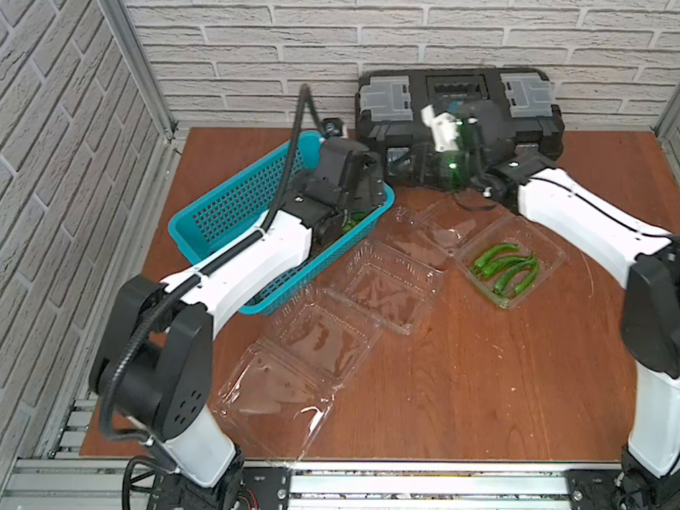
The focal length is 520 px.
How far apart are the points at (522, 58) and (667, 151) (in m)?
0.45
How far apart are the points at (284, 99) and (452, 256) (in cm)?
55.0
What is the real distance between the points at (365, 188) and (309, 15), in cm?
43.6
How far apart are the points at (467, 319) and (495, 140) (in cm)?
37.8
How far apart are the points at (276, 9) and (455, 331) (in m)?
0.71
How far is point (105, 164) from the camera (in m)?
1.01
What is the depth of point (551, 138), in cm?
100.7
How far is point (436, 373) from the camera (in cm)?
87.5
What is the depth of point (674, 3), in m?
1.02
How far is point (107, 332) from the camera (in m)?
0.47
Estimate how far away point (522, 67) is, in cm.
115.6
